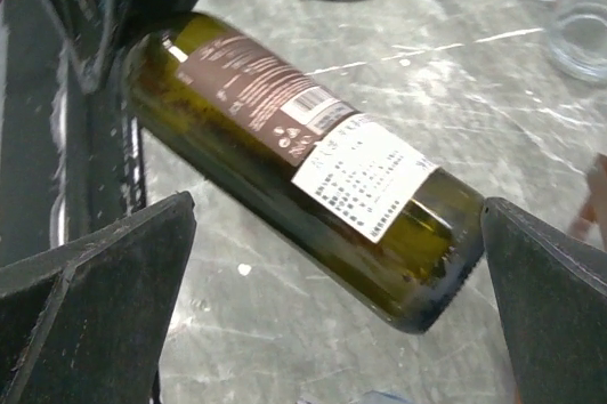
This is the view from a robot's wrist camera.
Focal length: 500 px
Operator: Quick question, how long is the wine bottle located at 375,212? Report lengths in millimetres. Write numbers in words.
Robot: One hundred ninety-six millimetres.
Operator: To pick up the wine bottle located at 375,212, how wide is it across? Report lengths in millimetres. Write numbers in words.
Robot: Sixty-six millimetres.
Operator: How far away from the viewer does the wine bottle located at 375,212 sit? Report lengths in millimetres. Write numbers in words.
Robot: Two hundred four millimetres.
